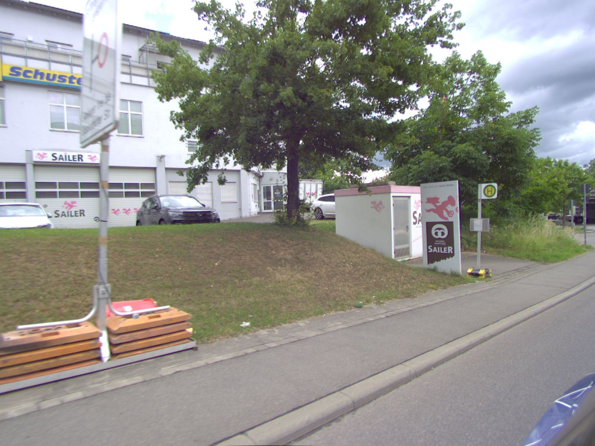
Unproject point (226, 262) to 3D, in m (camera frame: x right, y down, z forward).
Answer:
(-1.35, 0.72, 6.95)

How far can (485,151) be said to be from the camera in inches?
779

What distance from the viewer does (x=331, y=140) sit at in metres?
8.36

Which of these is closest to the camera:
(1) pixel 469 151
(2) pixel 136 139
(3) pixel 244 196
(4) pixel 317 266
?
(4) pixel 317 266

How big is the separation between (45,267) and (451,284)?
819cm

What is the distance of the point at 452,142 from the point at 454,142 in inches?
3.8

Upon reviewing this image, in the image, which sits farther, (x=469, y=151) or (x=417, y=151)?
(x=417, y=151)

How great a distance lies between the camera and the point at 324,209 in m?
21.0

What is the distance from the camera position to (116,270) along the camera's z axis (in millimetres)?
5617

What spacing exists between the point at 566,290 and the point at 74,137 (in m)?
22.5

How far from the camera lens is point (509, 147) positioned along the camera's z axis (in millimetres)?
16522

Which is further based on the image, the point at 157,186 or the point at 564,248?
the point at 157,186

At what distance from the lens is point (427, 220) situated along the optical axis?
10521 millimetres

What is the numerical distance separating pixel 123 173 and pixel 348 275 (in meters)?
18.5

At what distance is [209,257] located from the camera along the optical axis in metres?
6.94

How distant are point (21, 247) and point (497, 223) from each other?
20.1 metres

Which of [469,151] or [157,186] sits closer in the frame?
[469,151]

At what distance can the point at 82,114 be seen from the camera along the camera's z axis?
3974mm

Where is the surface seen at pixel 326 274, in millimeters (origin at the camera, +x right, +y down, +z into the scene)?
(591, 1024, 7715)

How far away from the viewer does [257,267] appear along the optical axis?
23.5 ft

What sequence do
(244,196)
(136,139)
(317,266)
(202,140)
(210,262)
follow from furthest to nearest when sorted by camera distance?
1. (244,196)
2. (136,139)
3. (202,140)
4. (317,266)
5. (210,262)

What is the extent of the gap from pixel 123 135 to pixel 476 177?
1937 cm

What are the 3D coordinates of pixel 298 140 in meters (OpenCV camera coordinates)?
(0.01, -2.20, 10.22)
